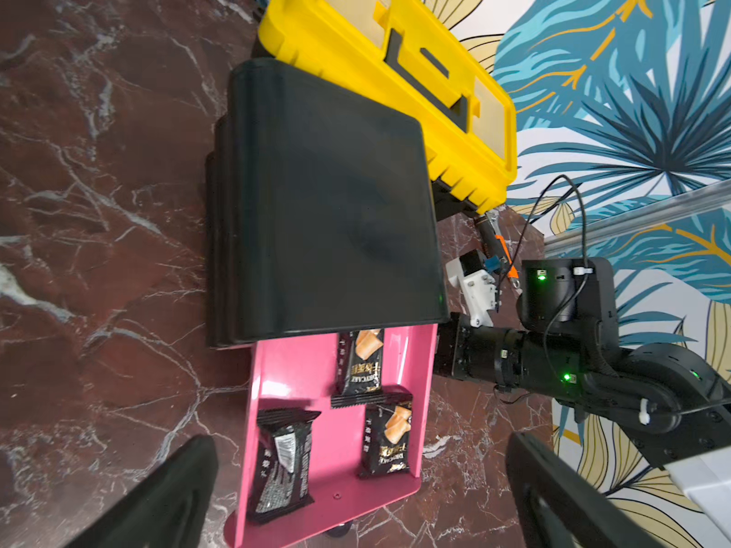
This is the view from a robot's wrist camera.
Which sits in front relative to the camera, pixel [255, 337] or the pink drawer seen at [293, 375]?
pixel [255, 337]
What's the length of the vector from the case seen at [362, 365] to pixel [86, 485]? Report lengths in cm. Digits only.
25.1
What is the depth value of the case seen at [362, 365]? Report lengths in cm. Digits only.
26.9
